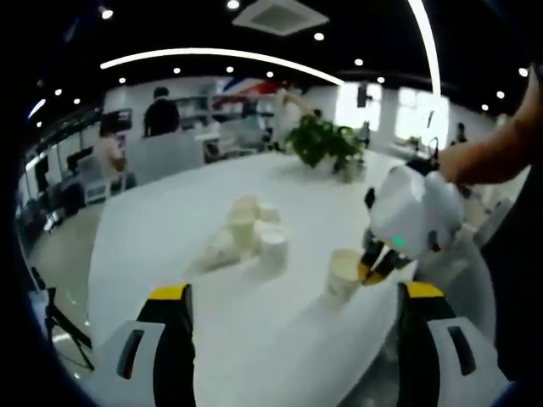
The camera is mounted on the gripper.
how much further is the point at (428, 218) than the point at (186, 313) from the cam
=> About 0.035 m.
How much distance separates the camera from the point at (306, 242)?
=> About 0.457 m.
Taking depth into account, what's the distance between the point at (428, 218) and the point at (196, 189)?
=> About 0.816 m.
How far back is the point at (418, 155) relative to the point at (196, 189), as seen by the camera?
=> About 1.713 m.
Depth reading at the point at (147, 280)?
=> About 0.291 m.
Estimate how far from the lens the point at (146, 152) is.
=> About 0.774 m.
what is distance between the point at (146, 152) and the point at (418, 155)
=> About 3.528 m.
